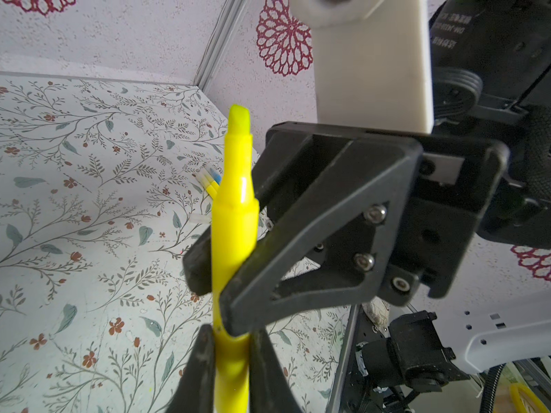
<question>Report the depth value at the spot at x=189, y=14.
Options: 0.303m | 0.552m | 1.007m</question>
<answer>0.552m</answer>
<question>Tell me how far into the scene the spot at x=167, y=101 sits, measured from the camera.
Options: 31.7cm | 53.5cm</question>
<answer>53.5cm</answer>
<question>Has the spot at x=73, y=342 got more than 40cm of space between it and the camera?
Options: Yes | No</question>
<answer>No</answer>
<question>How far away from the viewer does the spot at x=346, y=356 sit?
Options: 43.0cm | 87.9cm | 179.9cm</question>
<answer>43.0cm</answer>
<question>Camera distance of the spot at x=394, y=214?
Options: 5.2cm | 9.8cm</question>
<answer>9.8cm</answer>
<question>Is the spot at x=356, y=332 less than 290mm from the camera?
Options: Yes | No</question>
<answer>No</answer>
